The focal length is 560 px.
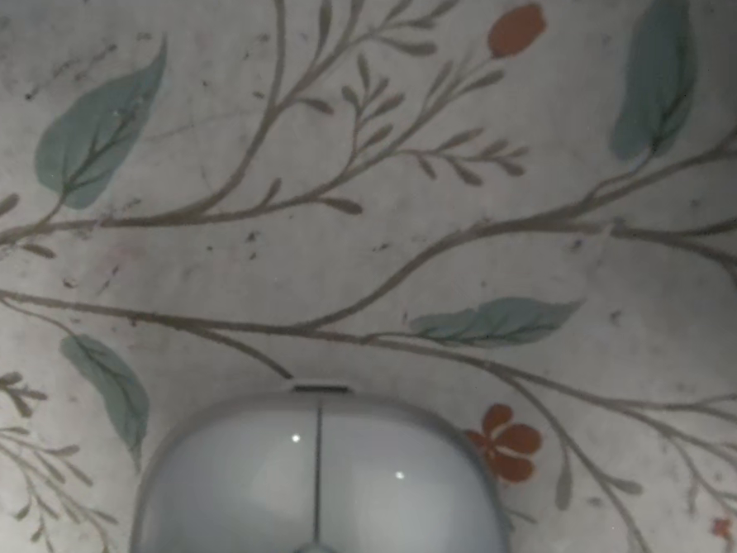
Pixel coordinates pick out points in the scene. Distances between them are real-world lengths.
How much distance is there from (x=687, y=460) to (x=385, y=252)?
0.210 ft

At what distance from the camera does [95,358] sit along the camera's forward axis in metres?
0.100

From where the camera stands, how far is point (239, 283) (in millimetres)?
98

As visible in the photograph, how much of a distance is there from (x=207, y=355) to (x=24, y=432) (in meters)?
0.040

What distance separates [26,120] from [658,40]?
0.106 meters

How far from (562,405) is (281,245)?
57 millimetres

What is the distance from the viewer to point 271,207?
0.318ft

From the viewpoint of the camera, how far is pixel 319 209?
9.7cm

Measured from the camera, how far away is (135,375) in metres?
0.100

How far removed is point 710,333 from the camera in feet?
0.328

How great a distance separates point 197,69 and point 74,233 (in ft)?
0.115

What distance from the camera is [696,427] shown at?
0.334 feet

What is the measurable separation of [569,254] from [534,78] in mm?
28

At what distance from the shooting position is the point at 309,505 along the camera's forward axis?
7.3cm

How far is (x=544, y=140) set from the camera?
96 millimetres

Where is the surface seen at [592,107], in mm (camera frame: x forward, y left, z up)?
(96, -36, 25)

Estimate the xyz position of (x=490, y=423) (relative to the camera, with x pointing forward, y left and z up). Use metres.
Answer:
(0.101, -0.021, -0.025)

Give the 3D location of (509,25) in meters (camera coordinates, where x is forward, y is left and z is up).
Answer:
(0.094, -0.022, 0.037)
